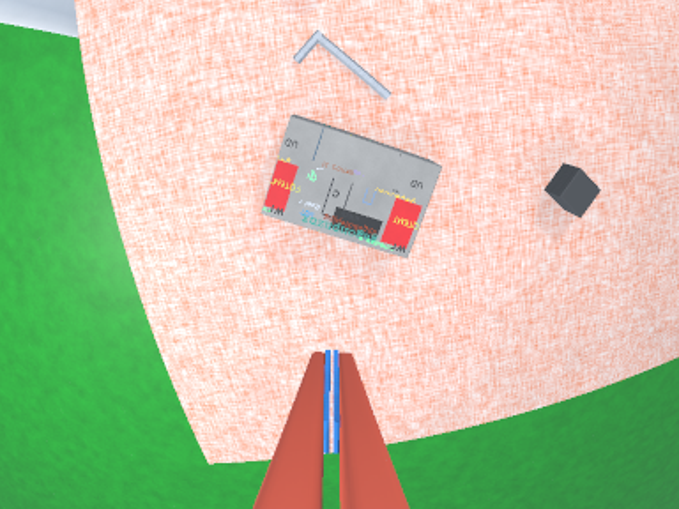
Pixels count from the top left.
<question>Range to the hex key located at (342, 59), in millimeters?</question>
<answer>It's roughly 363 millimeters from the lens.</answer>
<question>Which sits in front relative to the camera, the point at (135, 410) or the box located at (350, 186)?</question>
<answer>The box located at (350, 186) sits closer.</answer>
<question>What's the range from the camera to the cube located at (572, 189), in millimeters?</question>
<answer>382 millimeters, roughly.</answer>
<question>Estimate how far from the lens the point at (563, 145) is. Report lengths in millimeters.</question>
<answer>Its depth is about 403 millimeters.</answer>
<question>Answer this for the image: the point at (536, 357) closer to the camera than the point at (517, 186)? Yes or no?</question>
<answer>No.</answer>
